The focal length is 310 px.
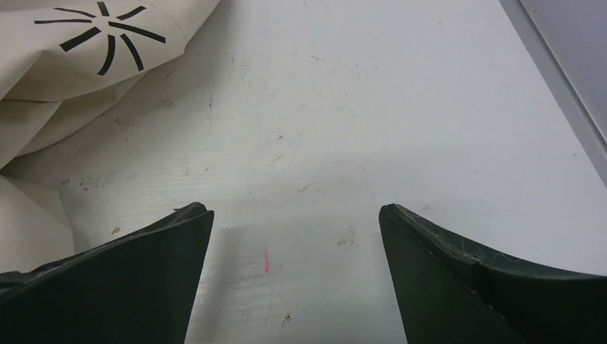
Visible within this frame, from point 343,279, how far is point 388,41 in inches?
7.68

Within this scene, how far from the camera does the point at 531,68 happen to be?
10.09 inches

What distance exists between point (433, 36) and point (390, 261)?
0.215 metres

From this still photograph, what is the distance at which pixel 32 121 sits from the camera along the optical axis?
0.144 metres

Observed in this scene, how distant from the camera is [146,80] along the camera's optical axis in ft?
0.720

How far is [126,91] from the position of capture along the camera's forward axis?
7.76 inches

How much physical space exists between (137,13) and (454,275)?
0.180 m

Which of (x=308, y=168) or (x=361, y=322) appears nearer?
(x=361, y=322)

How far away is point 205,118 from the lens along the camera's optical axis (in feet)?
0.686

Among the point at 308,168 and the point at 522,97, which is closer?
the point at 308,168

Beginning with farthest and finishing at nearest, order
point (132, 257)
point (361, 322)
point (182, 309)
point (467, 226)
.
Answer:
point (467, 226), point (361, 322), point (182, 309), point (132, 257)

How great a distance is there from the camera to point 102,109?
18.6 centimetres

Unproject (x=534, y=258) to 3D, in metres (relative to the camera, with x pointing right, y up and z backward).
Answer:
(0.140, -0.052, -0.184)

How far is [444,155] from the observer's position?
0.212 metres

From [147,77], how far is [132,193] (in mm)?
89

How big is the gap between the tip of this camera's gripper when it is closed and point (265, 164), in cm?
5.8

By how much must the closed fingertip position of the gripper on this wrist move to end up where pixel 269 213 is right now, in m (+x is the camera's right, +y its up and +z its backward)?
(-0.016, -0.007, -0.035)

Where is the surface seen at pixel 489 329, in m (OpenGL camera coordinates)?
(0.041, -0.034, -0.066)

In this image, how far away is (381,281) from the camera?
0.566ft

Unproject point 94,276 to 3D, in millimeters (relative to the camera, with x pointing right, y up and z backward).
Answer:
(-46, -23, -68)

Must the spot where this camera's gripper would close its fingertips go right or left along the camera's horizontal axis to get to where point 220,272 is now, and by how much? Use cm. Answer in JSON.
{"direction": "left", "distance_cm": 4.1}

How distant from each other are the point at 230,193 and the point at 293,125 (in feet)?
0.206

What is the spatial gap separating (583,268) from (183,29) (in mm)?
273

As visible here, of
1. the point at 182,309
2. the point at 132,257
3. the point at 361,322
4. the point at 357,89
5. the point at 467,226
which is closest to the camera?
the point at 132,257

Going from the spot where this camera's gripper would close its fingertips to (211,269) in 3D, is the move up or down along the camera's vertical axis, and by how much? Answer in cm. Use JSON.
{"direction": "down", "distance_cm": 3.5}

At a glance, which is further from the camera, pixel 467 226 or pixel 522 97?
pixel 522 97

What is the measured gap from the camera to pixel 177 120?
20.7cm
